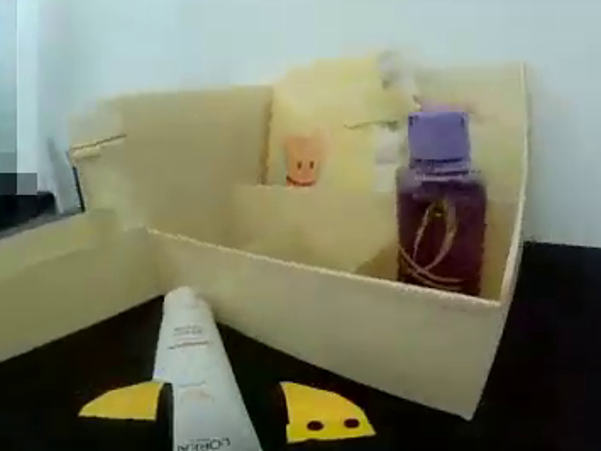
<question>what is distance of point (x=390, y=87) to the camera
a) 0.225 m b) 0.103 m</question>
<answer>a</answer>
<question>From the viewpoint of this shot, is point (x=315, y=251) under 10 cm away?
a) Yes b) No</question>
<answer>b</answer>
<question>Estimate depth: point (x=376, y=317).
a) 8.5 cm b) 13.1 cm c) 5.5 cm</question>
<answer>b</answer>
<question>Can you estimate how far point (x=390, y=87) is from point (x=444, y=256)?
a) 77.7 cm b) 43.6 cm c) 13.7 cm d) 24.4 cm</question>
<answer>c</answer>
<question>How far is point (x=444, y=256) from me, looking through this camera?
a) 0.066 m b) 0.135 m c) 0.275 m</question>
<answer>b</answer>
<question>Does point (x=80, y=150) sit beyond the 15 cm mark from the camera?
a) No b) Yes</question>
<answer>b</answer>
